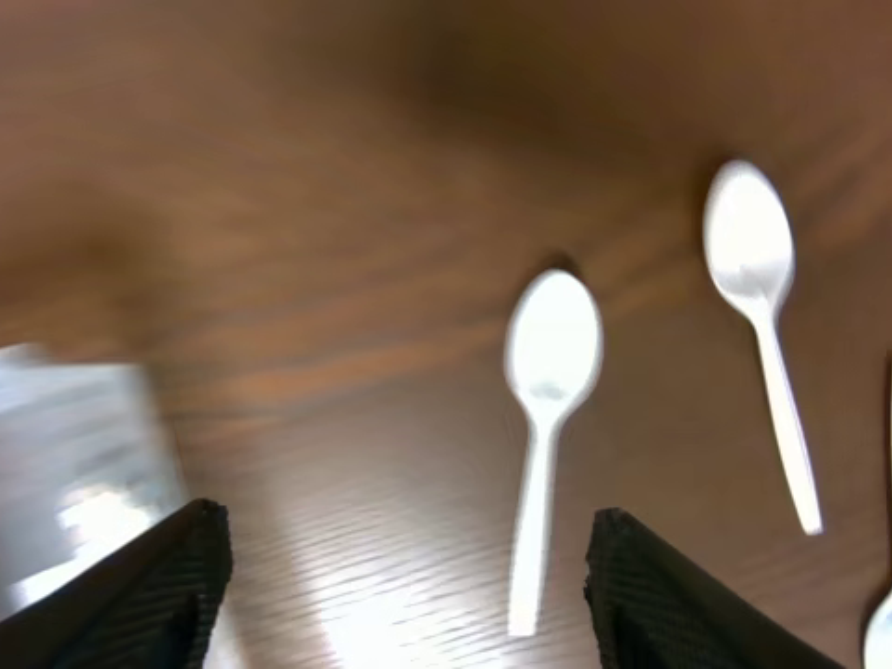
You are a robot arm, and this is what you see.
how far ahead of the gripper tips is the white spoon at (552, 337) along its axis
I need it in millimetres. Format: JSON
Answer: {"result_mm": 177}
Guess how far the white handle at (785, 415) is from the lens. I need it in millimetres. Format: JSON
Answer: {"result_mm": 274}
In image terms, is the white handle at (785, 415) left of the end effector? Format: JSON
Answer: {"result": false}
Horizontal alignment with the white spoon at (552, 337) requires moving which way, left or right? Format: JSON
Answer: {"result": "right"}
